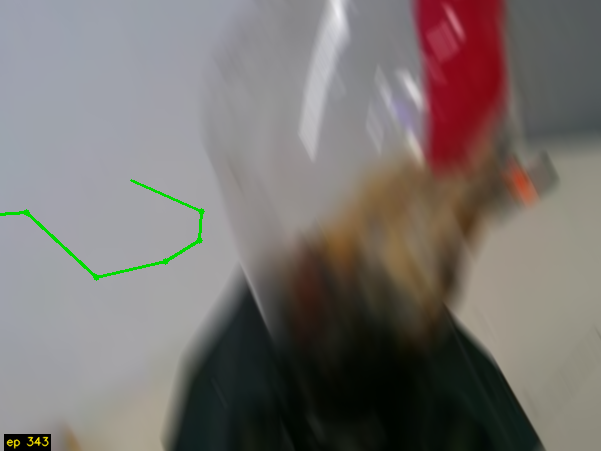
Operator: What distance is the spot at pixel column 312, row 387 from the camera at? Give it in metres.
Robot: The depth is 0.064 metres.
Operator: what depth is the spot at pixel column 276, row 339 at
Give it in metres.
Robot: 0.066 metres.
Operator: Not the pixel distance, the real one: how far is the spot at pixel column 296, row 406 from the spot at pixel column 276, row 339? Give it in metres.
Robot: Roughly 0.012 metres in a straight line.
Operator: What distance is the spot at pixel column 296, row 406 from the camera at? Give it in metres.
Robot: It's 0.068 metres away.
